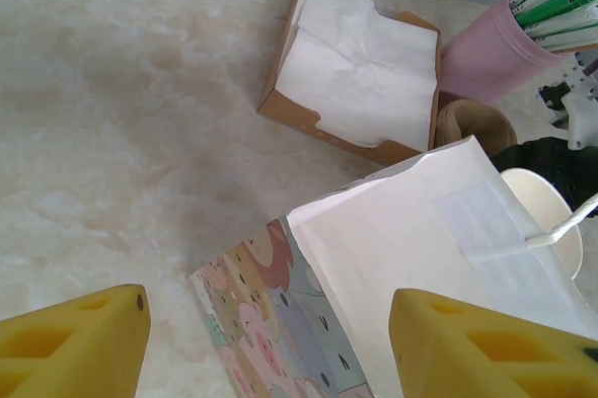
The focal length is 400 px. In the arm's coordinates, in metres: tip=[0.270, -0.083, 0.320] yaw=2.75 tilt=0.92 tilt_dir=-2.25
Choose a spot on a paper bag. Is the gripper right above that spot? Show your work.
Paper bag: at (295, 301)
Spot straight below the gripper: (149, 327)
Gap right in the picture ≈ 0.037 m
Gap up in the picture ≈ 0.008 m
Picture right, in the arm's axes = (cos(yaw), sin(yaw)) = (cos(2.75), sin(2.75)) = (-0.924, 0.382)
Picture up, in the arm's axes = (-sin(yaw), cos(yaw)) = (-0.382, -0.924)
Move = gap right * picture right + gap up * picture up = 0.037 * (-0.924, 0.382) + 0.008 * (-0.382, -0.924) = (-0.037, 0.007) m
Target = tip + move = (0.270, -0.083) + (-0.037, 0.007) = (0.233, -0.076) m
Distance to move = sqrt((-0.037)^2 + 0.007^2) = 0.038 m
Lined up (within 0.02 m)? 0.038 >= 0.02, so no
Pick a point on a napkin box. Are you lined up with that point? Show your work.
Napkin box: at (277, 106)
Spot straight below the gripper: (149, 327)
Gap right in the picture ≈ 0.108 m
Gap up in the picture ≈ 0.232 m
Picture right, in the arm's axes = (cos(yaw), sin(yaw)) = (cos(2.75), sin(2.75)) = (-0.924, 0.382)
Picture up, in the arm's axes = (-sin(yaw), cos(yaw)) = (-0.382, -0.924)
Move = gap right * picture right + gap up * picture up = 0.108 * (-0.924, 0.382) + 0.232 * (-0.382, -0.924) = (-0.188, -0.173) m
Target = tip + move = (0.270, -0.083) + (-0.188, -0.173) = (0.082, -0.256) m
Distance to move = sqrt((-0.188)^2 + (-0.173)^2) = 0.255 m
Lined up (within 0.02 m)? 0.255 >= 0.02, so no
